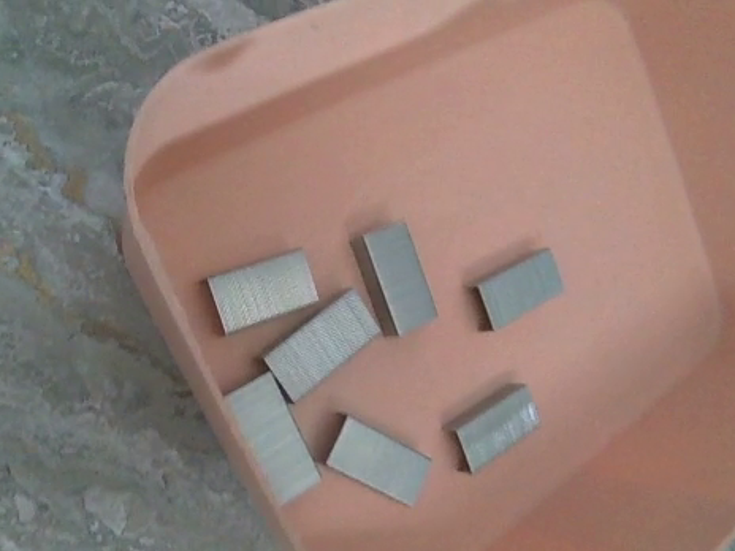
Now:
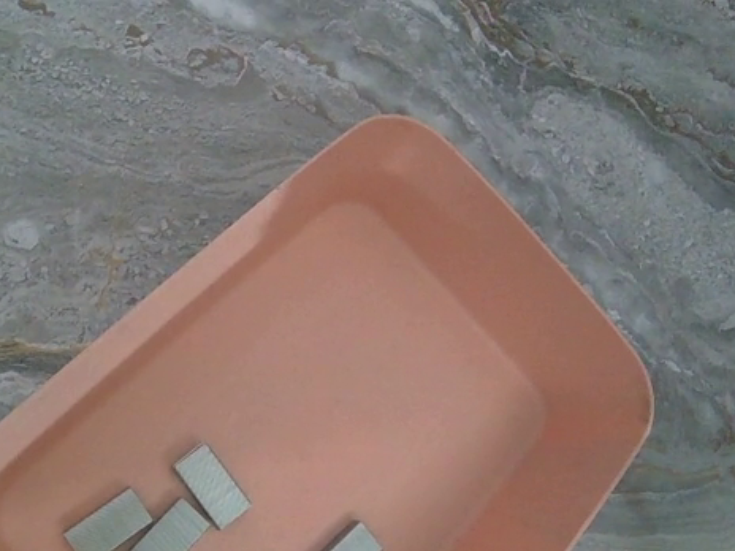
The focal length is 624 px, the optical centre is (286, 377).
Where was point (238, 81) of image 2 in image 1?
out of view
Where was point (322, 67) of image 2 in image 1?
[55, 177]
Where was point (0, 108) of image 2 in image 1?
out of view
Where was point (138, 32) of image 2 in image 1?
out of view
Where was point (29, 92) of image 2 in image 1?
out of view
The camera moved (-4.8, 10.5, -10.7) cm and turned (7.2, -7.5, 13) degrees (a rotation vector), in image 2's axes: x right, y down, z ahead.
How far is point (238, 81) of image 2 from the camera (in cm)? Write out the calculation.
Same point in image 1: out of view, so can't triangulate
Depth: about 22.5 cm
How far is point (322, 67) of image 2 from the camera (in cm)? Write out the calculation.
Same point in image 1: (55, 177)
Lens distortion: small
With the camera's turn undone = (55, 177) rotated by (-7.2, 7.5, -13) degrees = (121, 310)
Shift in y = 310 - 67 = 243 px
Pixels from centre = 310 - 377 = -67 px
Depth = (focal length * move down - pixels from centre * move ahead) / shift = (624 * 10.5 - (-67) * (-10.7)) / 243 = (6552 - 716.9) / 243 = 5835.1 / 243 = 24.0 cm
